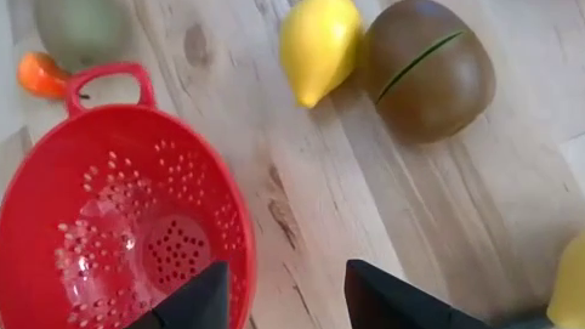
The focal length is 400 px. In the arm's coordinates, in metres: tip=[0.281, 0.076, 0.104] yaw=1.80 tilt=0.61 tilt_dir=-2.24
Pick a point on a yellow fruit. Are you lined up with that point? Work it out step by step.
Yellow fruit: pixel (323, 22)
Where the gripper would land, going straight down: (361, 262)
Error right in the picture ≈ -0.008 m
Error up in the picture ≈ 0.115 m
Picture right, in the arm's axes = (cos(yaw), sin(yaw)) = (cos(1.80), sin(1.80)) = (-0.227, 0.974)
Picture up, in the arm's axes = (-sin(yaw), cos(yaw)) = (-0.974, -0.227)
Move = error right · picture right + error up · picture up = -0.008 · (-0.227, 0.974) + 0.115 · (-0.974, -0.227) = (-0.110, -0.034) m
Goal = tip + move = (0.281, 0.076) + (-0.110, -0.034) = (0.171, 0.042) m
Distance to move = √((-0.110)² + (-0.034)²) = 0.115 m
Lined up (within 0.02 m)? 0.115 ≥ 0.02, so no
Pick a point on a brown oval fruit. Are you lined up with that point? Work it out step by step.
Brown oval fruit: pixel (425, 68)
Where the gripper would land, going straight down: (361, 262)
Error right in the picture ≈ 0.036 m
Error up in the picture ≈ 0.082 m
Picture right, in the arm's axes = (cos(yaw), sin(yaw)) = (cos(1.80), sin(1.80)) = (-0.227, 0.974)
Picture up, in the arm's axes = (-sin(yaw), cos(yaw)) = (-0.974, -0.227)
Move = error right · picture right + error up · picture up = 0.036 · (-0.227, 0.974) + 0.082 · (-0.974, -0.227) = (-0.088, 0.016) m
Goal = tip + move = (0.281, 0.076) + (-0.088, 0.016) = (0.193, 0.092) m
Distance to move = √((-0.088)² + 0.016²) = 0.089 m
Lined up (within 0.02 m)? 0.089 ≥ 0.02, so no
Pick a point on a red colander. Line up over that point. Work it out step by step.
Red colander: pixel (123, 214)
Where the gripper would land, going straight down: (361, 262)
Error right in the picture ≈ -0.134 m
Error up in the picture ≈ 0.027 m
Picture right, in the arm's axes = (cos(yaw), sin(yaw)) = (cos(1.80), sin(1.80)) = (-0.227, 0.974)
Picture up, in the arm's axes = (-sin(yaw), cos(yaw)) = (-0.974, -0.227)
Move = error right · picture right + error up · picture up = -0.134 · (-0.227, 0.974) + 0.027 · (-0.974, -0.227) = (0.004, -0.137) m
Goal = tip + move = (0.281, 0.076) + (0.004, -0.137) = (0.285, -0.061) m
Distance to move = √(0.004² + (-0.137)²) = 0.137 m
Lined up already (within 0.02 m)? 0.137 ≥ 0.02, so no
